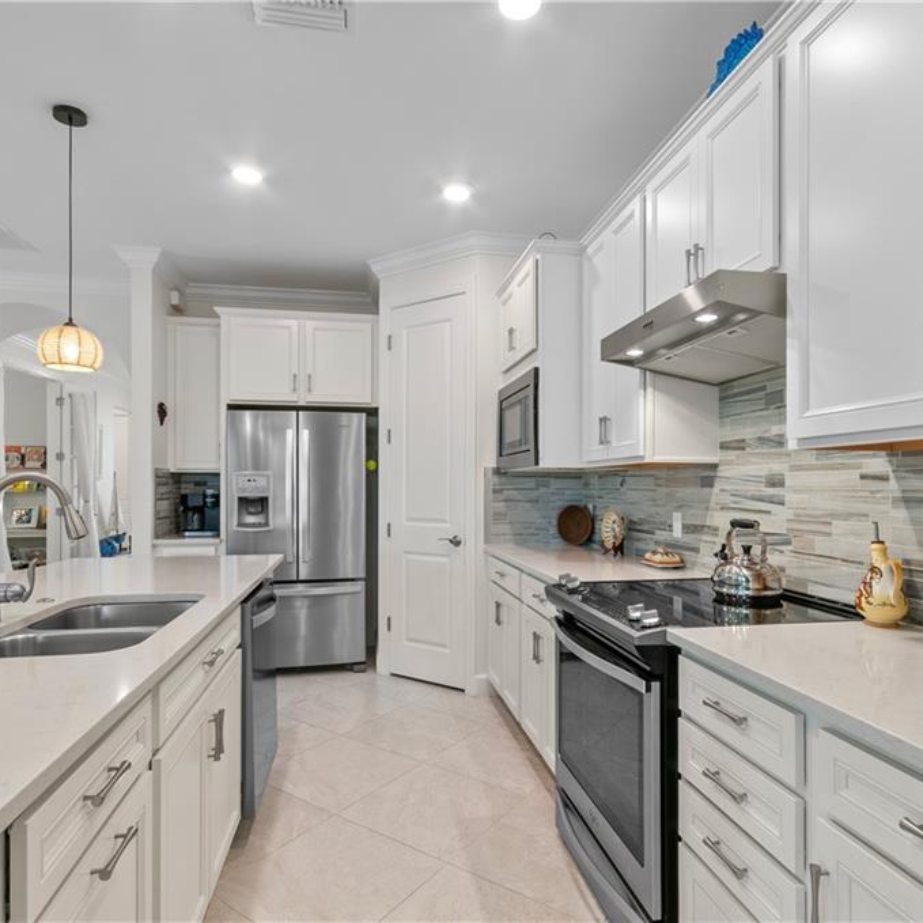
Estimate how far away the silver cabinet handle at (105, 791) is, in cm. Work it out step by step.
Endpoints: (129, 760), (90, 805)
Real size ~ 9.8 cm
Apparent size = sqrt((129 - 90)**2 + (805 - 760)**2) = 60 px
Focal length ~ 580 px
Depth = focal length * real size / apparent size = 580 * 9.8 / 60 = 94.7 cm
